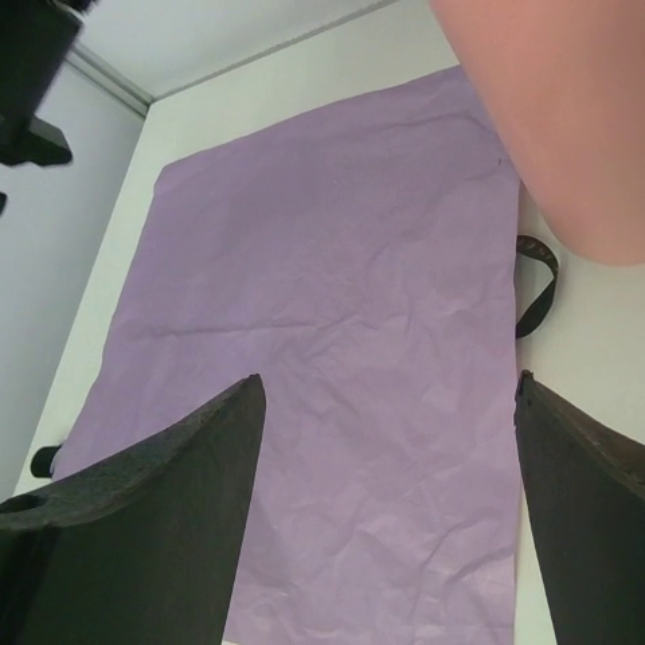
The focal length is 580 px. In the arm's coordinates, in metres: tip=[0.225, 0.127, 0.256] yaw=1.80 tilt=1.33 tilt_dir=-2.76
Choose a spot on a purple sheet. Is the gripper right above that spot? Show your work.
Purple sheet: pixel (320, 276)
Spot straight below the gripper: (613, 487)
Offset right in the image: about -0.243 m
Offset up in the image: about 0.211 m
Image right, in the arm's axes = (cos(yaw), sin(yaw)) = (cos(1.80), sin(1.80)) = (-0.227, 0.974)
Image up, in the arm's axes = (-sin(yaw), cos(yaw)) = (-0.974, -0.227)
Move = offset right * image right + offset up * image up = -0.243 * (-0.227, 0.974) + 0.211 * (-0.974, -0.227) = (-0.150, -0.285) m
Goal = tip + move = (0.225, 0.127) + (-0.150, -0.285) = (0.075, -0.158) m
Length of the move = sqrt((-0.150)^2 + (-0.285)^2) = 0.322 m
Lined up (within 0.02 m)? 0.322 >= 0.02, so no
